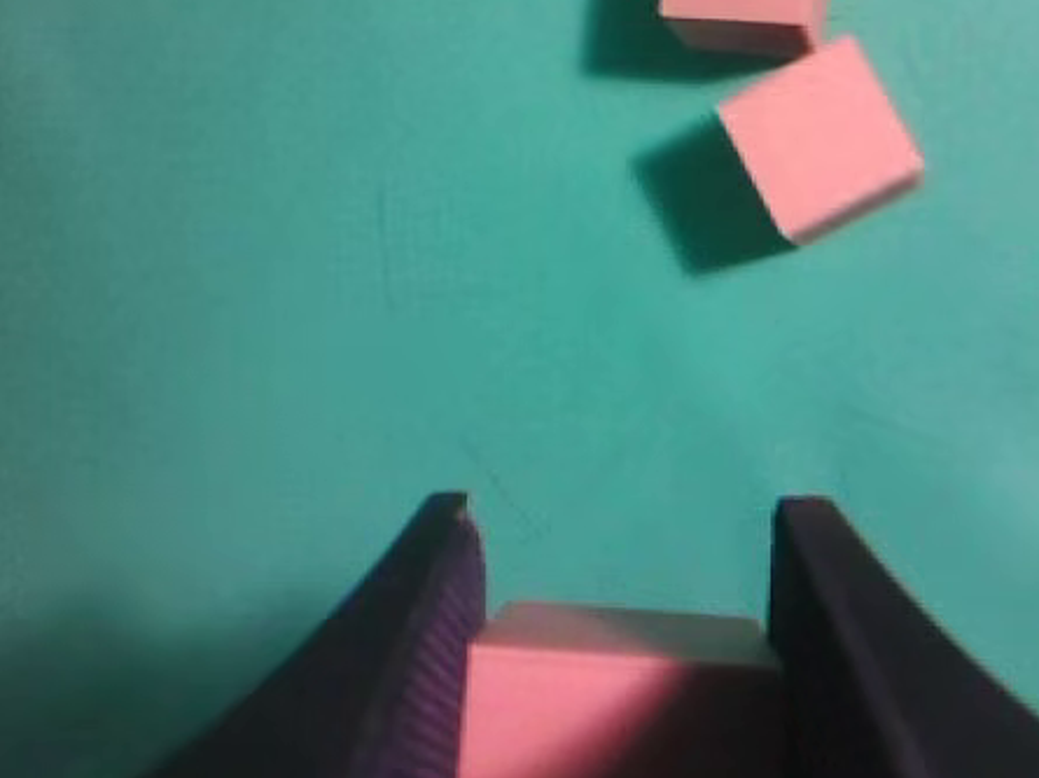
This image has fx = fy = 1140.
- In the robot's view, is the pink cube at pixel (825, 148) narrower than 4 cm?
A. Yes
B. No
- A
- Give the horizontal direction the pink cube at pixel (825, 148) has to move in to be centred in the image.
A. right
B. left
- B
